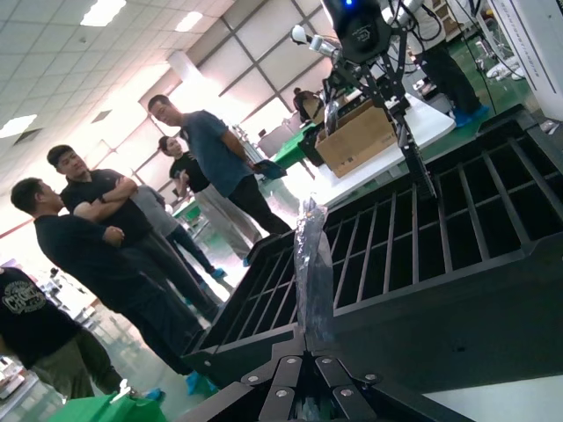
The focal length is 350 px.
Report the depth value at the spot at (427, 200). Tell me briefly.
Answer: It's 54 cm away.
The spot at (398, 367) — depth? Tell me briefly.
Answer: The spot at (398, 367) sits about 42 cm away.
At what distance from the camera does the spot at (421, 134) appear? Tell me briefly.
Answer: Estimated at 118 cm.
